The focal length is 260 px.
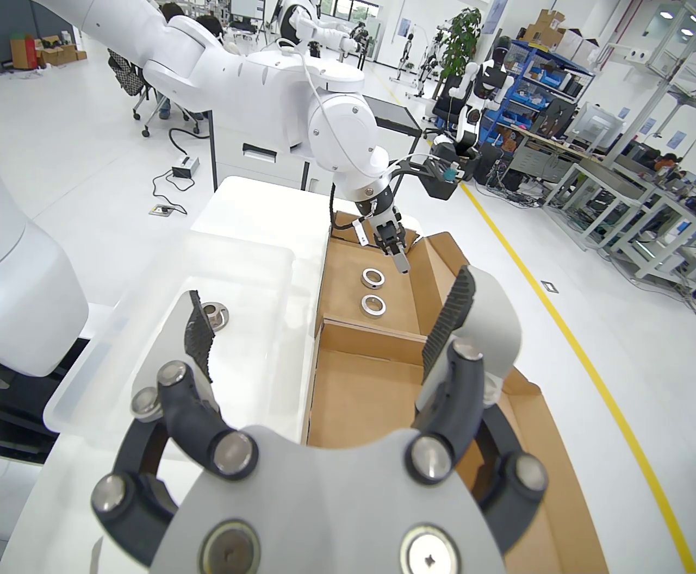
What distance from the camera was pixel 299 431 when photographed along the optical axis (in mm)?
339

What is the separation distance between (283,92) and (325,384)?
37.9 cm

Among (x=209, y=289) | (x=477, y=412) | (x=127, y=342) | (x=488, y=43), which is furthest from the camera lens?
(x=488, y=43)

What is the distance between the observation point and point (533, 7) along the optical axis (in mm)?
3513

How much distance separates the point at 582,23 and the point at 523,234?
13.553ft

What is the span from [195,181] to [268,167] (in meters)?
1.442

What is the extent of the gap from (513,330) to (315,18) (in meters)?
2.728

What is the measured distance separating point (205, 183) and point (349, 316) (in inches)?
84.51

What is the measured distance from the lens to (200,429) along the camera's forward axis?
6.4 centimetres

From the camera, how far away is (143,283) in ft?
1.414

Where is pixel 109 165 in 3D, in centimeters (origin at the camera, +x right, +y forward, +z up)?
(-182.0, 204.3, 89.7)

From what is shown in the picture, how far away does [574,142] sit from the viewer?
3483mm

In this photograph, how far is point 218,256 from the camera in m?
0.459

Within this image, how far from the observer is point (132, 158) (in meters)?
2.171

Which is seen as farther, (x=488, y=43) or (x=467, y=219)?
(x=488, y=43)

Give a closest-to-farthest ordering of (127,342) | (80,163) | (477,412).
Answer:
(477,412) → (127,342) → (80,163)

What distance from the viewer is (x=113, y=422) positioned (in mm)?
296

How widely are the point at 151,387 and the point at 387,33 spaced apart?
726.0 cm

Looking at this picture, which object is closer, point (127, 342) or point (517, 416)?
point (127, 342)

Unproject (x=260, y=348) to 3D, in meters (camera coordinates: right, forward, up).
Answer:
(-0.118, 0.407, -0.112)

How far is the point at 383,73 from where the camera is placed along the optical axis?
5.340 meters

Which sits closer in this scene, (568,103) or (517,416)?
(517,416)

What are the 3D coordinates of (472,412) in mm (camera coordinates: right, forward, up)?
(35, 65, -35)
